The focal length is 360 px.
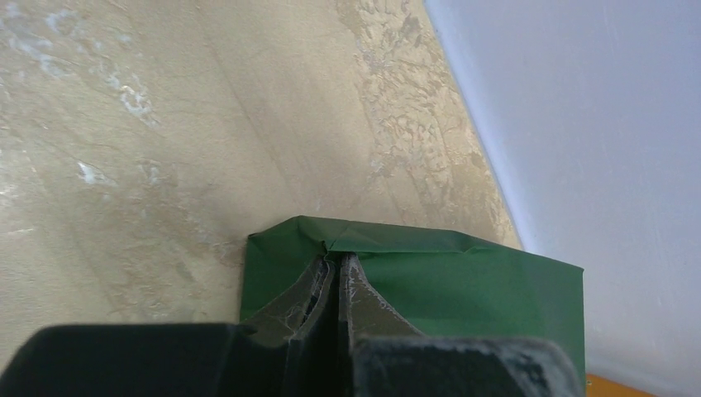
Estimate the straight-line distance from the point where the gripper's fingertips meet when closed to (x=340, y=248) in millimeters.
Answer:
6

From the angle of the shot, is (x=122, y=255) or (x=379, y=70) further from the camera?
(x=379, y=70)

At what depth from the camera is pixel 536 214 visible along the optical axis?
370mm

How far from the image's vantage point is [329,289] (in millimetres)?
106

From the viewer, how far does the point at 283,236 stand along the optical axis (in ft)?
0.593

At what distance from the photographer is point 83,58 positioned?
0.150 m

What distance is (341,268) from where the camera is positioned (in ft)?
0.402

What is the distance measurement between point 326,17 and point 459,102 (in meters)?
0.141

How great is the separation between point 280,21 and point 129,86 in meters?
0.092

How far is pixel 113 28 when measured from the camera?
0.156 m

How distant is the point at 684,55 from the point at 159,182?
31.6 centimetres

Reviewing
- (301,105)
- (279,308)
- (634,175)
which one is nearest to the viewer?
(279,308)

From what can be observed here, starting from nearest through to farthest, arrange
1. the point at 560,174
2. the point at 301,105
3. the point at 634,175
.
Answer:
the point at 301,105 → the point at 634,175 → the point at 560,174

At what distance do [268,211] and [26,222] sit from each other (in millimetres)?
102

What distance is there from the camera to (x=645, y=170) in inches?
10.85

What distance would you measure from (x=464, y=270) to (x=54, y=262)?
19.3cm

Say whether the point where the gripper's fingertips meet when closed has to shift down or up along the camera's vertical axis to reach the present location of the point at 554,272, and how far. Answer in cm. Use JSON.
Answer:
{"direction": "down", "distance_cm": 2.2}

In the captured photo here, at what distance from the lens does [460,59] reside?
1.046ft

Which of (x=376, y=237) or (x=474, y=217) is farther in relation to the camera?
(x=474, y=217)

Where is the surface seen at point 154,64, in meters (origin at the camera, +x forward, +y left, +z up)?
(0.166, 0.095, 0.065)

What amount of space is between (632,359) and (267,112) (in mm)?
474

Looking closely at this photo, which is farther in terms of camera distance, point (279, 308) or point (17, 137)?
point (17, 137)

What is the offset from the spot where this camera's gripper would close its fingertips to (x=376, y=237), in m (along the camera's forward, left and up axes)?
(0.027, -0.018, 0.006)

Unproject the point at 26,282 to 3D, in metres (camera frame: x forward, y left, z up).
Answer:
(0.138, 0.129, -0.031)

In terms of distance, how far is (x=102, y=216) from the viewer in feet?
0.503

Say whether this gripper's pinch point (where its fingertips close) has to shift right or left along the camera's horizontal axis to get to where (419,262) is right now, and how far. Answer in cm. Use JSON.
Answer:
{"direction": "right", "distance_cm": 4.1}

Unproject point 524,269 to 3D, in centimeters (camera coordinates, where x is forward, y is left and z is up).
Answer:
(22.0, -10.5, -4.2)
